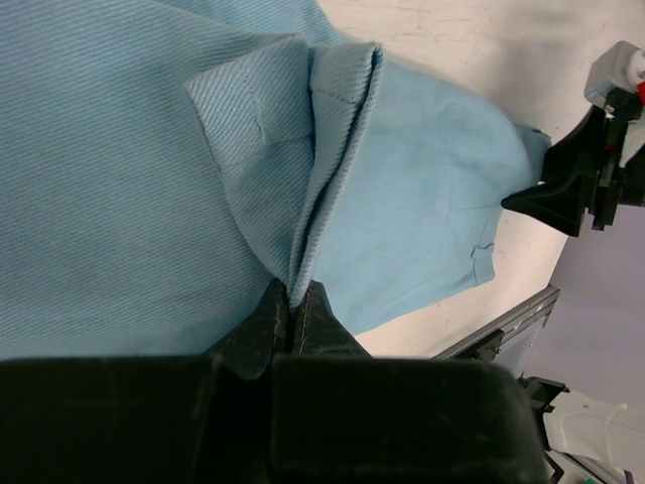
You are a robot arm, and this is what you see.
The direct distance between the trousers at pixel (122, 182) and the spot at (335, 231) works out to 0.151m.
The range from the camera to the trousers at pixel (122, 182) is 0.185m.
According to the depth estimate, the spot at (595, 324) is 0.720m from the camera.
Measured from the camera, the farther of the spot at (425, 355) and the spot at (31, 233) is the spot at (425, 355).
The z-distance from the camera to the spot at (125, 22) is 0.153m.
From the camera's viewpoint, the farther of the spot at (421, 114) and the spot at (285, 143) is the spot at (421, 114).
